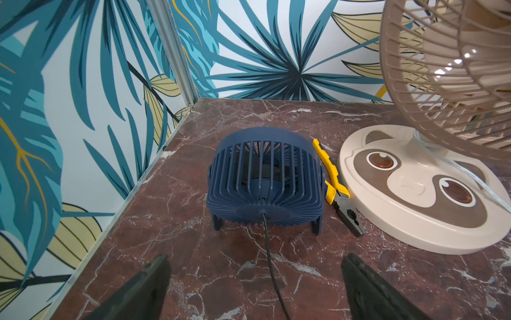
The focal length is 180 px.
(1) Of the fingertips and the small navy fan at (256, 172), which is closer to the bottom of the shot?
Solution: the fingertips
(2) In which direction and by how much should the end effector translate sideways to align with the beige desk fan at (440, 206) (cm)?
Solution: right by 24 centimetres
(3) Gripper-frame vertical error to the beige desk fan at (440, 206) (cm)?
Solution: down by 7 centimetres
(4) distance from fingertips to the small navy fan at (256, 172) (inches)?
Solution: approximately 3 inches
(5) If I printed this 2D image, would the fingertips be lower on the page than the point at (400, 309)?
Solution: no
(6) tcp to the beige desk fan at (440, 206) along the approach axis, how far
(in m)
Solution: approximately 0.12 metres
